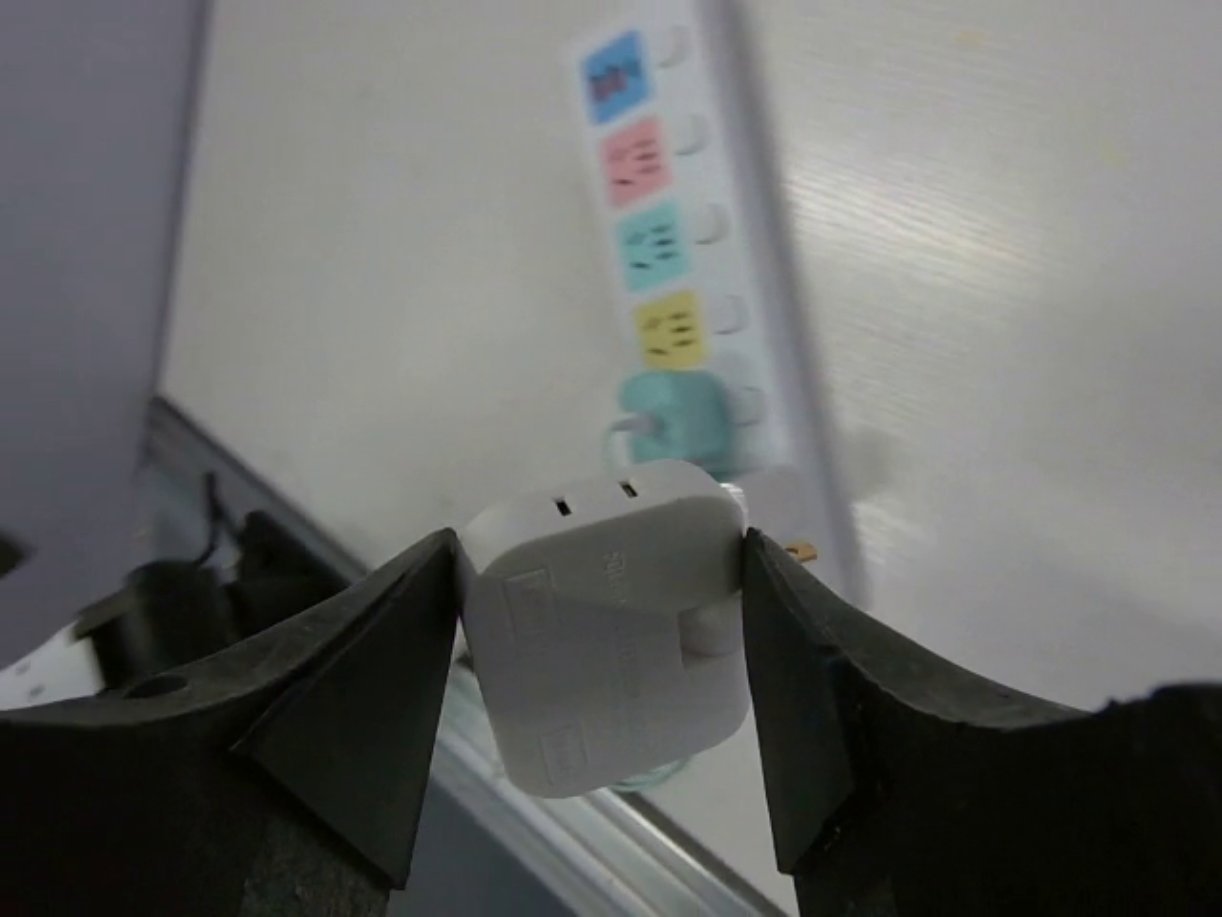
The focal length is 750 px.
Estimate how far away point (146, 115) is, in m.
0.609
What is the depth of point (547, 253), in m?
0.428
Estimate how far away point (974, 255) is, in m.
0.302
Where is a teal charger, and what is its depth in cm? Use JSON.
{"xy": [684, 405], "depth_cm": 31.0}
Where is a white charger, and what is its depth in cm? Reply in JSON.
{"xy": [600, 581], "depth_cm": 13.4}
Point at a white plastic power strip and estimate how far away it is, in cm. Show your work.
Location: (669, 106)
Edge pixels: (622, 330), (797, 290)
Span in pixels = √((797 - 622)² + (330 - 290)²) = 180 px
Real span ≈ 8.5 cm
Depth = focal length · real span / span in pixels = 750 · 8.5 / 180 = 35.4 cm
